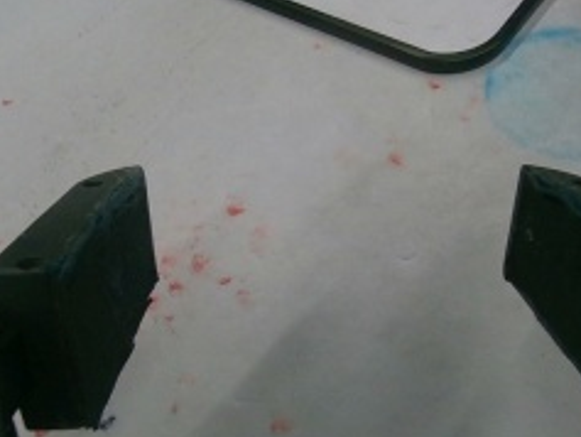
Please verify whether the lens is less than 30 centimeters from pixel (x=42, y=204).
yes

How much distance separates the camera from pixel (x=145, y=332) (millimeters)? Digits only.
133

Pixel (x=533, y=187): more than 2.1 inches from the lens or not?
yes

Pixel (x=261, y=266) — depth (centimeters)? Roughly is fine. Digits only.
14

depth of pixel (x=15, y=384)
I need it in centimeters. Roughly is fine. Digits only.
8

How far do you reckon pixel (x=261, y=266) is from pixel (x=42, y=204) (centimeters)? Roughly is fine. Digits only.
7

